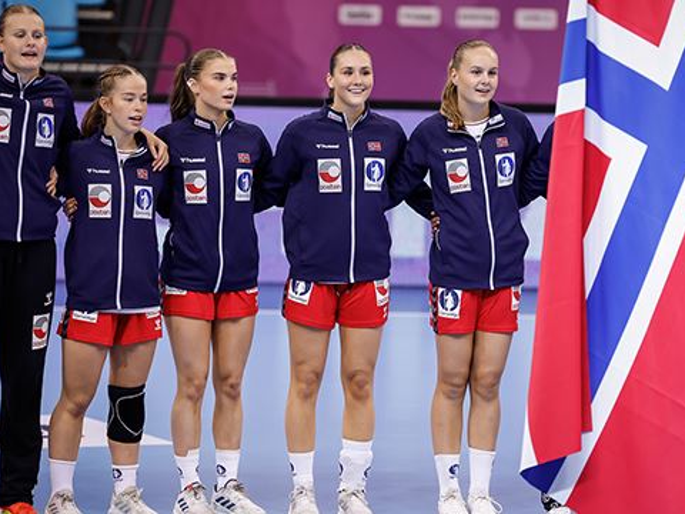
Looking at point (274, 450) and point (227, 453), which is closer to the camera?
point (227, 453)

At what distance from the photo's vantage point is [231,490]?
44.7ft

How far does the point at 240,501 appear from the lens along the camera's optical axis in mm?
13506

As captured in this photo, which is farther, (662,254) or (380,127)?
(380,127)

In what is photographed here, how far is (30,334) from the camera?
1305 centimetres

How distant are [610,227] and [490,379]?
4280 millimetres

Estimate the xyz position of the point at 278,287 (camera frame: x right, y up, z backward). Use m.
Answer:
(-0.60, -0.29, -28.21)

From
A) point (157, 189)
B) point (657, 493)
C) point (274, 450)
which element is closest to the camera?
point (657, 493)

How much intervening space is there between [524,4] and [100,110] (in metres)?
23.4

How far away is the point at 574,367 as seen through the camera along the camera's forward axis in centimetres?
904

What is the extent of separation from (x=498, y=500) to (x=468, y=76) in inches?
88.6

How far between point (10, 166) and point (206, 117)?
1221 millimetres

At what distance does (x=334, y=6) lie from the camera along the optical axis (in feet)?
119

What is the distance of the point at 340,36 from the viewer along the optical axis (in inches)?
1433

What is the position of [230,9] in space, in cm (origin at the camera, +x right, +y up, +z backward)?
(-136, 301, -3617)

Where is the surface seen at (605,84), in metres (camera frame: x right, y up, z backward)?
(0.83, 0.54, -9.32)

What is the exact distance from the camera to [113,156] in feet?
43.5

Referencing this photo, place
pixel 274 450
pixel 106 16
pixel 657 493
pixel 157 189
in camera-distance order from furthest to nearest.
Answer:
pixel 106 16
pixel 274 450
pixel 157 189
pixel 657 493

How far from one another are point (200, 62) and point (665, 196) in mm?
5002

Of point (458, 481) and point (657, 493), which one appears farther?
point (458, 481)

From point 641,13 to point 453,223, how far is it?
4.26 metres

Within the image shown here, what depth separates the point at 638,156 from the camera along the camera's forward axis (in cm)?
910

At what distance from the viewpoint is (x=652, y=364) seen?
29.3 feet
